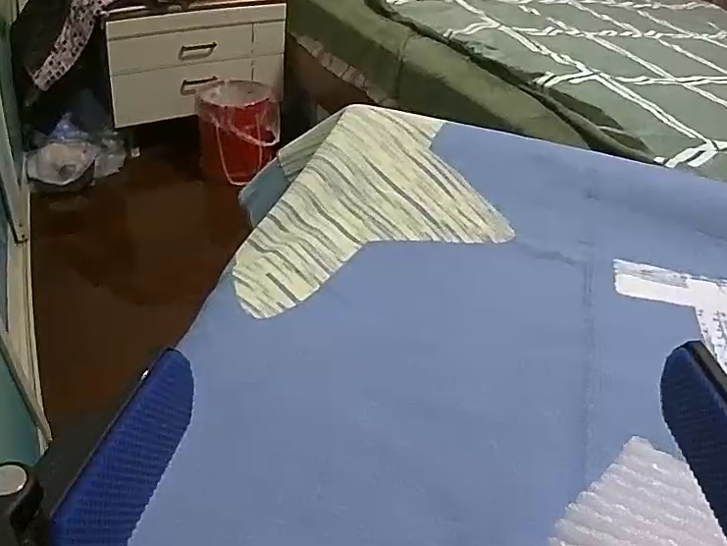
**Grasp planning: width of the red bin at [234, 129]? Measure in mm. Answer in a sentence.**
Side to side, the width of the red bin at [234, 129] is about 245 millimetres.

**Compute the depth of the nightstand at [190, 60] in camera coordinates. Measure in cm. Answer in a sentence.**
The range from the camera to the nightstand at [190, 60] is 173.9 centimetres.

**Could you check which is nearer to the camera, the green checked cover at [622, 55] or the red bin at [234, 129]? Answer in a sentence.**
Comparing the green checked cover at [622, 55] and the red bin at [234, 129], the smaller distance from the camera belongs to the green checked cover.

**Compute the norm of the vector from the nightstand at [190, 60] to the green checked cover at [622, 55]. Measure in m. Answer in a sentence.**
The distance separating the nightstand at [190, 60] and the green checked cover at [622, 55] is roughly 1.252 metres.

